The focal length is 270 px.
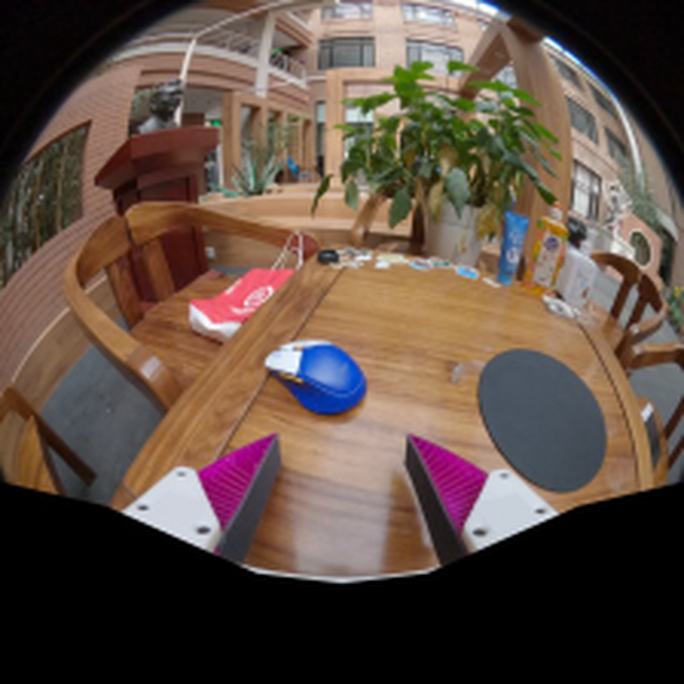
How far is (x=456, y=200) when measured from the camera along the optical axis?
647mm

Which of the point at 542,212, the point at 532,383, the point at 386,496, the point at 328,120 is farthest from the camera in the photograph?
the point at 328,120

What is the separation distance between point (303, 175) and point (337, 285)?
6.76 m

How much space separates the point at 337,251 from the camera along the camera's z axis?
0.57 metres

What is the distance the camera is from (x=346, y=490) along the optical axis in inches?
7.20

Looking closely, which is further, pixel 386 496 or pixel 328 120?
pixel 328 120

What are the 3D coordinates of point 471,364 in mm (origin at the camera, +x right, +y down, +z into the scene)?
(157, 29, 298)

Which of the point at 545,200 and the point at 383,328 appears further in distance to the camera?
the point at 545,200

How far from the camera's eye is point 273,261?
1832mm

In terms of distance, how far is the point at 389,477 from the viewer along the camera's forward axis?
191 mm

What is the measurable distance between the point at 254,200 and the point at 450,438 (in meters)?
2.32

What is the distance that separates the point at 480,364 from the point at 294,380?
0.724ft

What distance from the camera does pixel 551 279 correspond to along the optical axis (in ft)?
1.45

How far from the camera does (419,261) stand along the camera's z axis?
556mm

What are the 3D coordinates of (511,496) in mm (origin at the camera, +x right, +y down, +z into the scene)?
(67, 61, 75)

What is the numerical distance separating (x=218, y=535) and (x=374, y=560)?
0.13m

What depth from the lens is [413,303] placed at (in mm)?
405

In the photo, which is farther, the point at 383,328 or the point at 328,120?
the point at 328,120

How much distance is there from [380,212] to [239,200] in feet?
4.33

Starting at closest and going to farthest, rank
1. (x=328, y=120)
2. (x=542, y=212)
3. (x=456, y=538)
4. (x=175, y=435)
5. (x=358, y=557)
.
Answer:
(x=456, y=538), (x=358, y=557), (x=175, y=435), (x=542, y=212), (x=328, y=120)

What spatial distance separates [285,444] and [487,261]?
142.7cm

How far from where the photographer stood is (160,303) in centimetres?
75.8

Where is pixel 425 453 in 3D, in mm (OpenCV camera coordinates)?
(47, 63, 136)
